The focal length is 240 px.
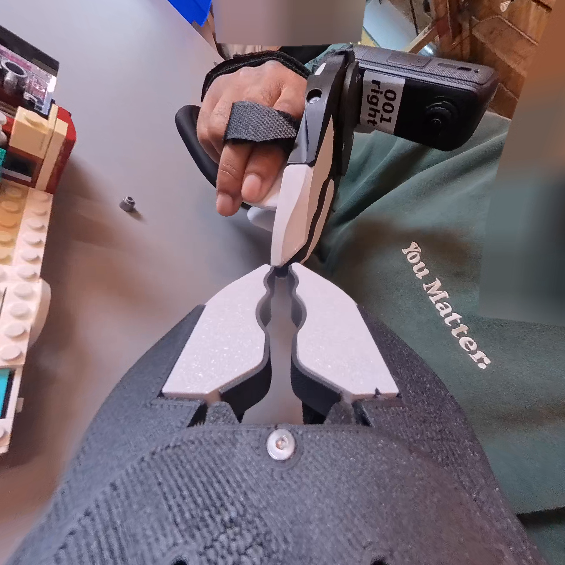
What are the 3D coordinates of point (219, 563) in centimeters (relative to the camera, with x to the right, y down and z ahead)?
(-1.0, 4.3, 3.6)

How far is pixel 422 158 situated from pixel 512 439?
27.5 centimetres

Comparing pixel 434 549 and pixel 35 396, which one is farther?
pixel 35 396

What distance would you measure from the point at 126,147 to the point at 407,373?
0.801ft

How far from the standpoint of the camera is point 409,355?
0.075 meters

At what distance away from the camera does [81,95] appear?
0.596 feet

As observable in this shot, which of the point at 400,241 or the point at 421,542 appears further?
the point at 400,241

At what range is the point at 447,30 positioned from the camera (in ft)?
13.824

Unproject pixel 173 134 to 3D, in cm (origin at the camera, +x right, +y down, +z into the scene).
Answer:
(-11.4, -15.4, 24.7)

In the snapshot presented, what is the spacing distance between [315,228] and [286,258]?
3.8 cm

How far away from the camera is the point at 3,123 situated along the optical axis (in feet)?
0.290

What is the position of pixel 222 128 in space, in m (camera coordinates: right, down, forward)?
(-0.038, -0.098, 0.151)

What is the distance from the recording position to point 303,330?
8.3 cm

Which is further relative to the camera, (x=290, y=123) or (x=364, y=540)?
(x=290, y=123)

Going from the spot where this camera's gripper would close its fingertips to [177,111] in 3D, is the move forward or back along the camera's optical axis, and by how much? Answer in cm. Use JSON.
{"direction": "forward", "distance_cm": 11.9}

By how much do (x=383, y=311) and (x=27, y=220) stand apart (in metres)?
0.255

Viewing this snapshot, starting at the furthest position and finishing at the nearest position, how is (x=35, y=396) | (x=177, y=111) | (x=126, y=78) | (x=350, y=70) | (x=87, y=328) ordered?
(x=177, y=111) > (x=126, y=78) > (x=350, y=70) > (x=87, y=328) > (x=35, y=396)

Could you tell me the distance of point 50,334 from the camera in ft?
0.354

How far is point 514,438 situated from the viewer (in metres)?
0.174

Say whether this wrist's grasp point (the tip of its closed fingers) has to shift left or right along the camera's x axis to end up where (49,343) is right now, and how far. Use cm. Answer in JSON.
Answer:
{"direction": "left", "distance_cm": 10.4}

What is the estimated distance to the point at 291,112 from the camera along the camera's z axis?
143 mm

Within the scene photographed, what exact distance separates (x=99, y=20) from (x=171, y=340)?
1.192 feet

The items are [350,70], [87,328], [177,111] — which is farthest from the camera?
[177,111]

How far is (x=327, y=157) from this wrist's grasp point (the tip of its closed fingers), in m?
0.072

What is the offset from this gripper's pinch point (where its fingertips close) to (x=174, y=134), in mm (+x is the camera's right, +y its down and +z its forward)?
(-113, -146, 105)

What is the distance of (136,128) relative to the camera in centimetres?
21.0

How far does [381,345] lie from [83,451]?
0.270ft
